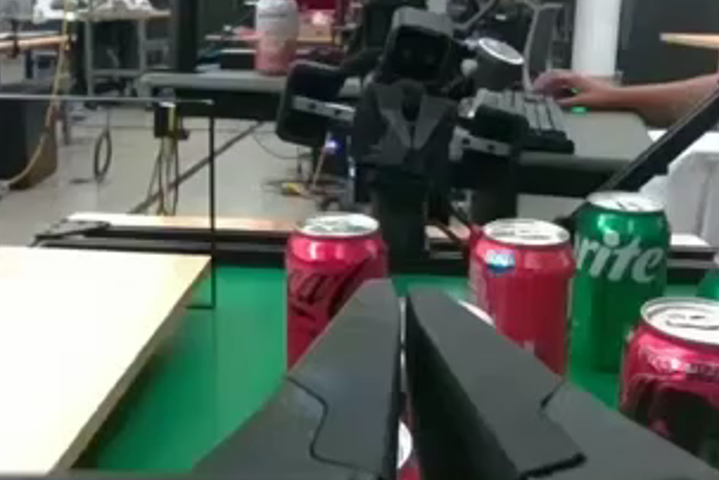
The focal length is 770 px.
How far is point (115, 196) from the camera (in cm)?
417.9
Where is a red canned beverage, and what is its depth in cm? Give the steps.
Location: (523, 267)
Edge pixels: (470, 289), (567, 299)
Span in the image = √((567 − 470)² + (299 − 289)²) = 98 px
Actual span ≈ 5.8 cm
Distance = focal length × actual span / span in the image = 770 × 5.8 / 98 = 45.6 cm
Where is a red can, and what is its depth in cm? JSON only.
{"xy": [701, 364], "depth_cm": 32.4}
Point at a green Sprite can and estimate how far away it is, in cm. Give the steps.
Location: (622, 222)
Edge pixels: (614, 371), (623, 193)
Span in the image = √((623 − 614)² + (371 − 193)²) = 178 px
Actual span ≈ 13.0 cm
Distance = focal length × actual span / span in the image = 770 × 13.0 / 178 = 56.2 cm
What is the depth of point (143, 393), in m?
0.523
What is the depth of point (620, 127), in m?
1.288
